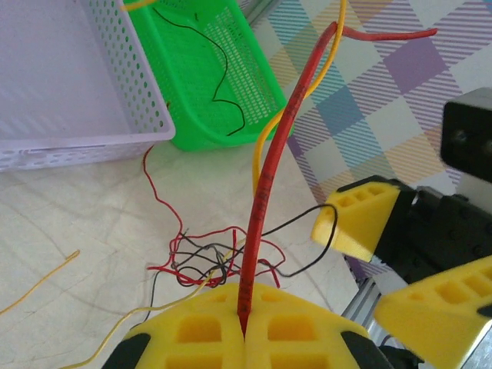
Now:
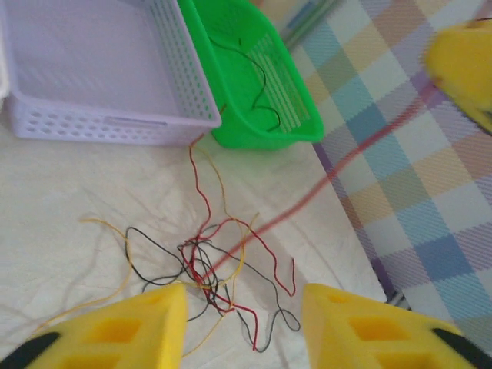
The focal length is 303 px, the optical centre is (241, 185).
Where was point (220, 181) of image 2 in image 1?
[180, 192]
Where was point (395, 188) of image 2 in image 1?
[367, 176]
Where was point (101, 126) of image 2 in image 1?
[18, 156]
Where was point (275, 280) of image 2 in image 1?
hidden
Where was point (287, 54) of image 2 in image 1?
[249, 31]
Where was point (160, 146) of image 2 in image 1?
[104, 162]
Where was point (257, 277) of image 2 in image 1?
hidden
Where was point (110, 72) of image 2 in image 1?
[31, 72]
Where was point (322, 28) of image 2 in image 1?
out of view
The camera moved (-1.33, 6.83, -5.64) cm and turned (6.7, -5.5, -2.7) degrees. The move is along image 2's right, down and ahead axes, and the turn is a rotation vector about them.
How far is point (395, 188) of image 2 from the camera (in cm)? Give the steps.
Match in image 1: (367, 176)
Lens distortion: small
Without the rotation = (367, 176) rotated by (-6.7, 5.5, 2.7) degrees = (403, 219)
Disparity in y = 219 - 188 = 31 px
Pixels from centre = 219 - 185 = 34 px
Depth = (focal length × move down - pixels from centre × move ahead) / disparity = (303 × 6.83 - 34 × (-5.64)) / 31 = (2069.49 - (-191.76)) / 31 = 2261.25 / 31 = 72.9 cm
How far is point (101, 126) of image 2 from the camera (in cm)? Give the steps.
Match in image 1: (18, 156)
Lens distortion: small
Without the rotation = (18, 156) rotated by (-6.7, 5.5, 2.7) degrees = (62, 183)
Disparity in y = 183 - 126 = 57 px
Pixels from centre = 183 - 185 = -2 px
Depth = (focal length × move down - pixels from centre × move ahead) / disparity = (303 × 6.83 - (-2) × (-5.64)) / 57 = (2069.49 - 11.28) / 57 = 2058.21 / 57 = 36.1 cm
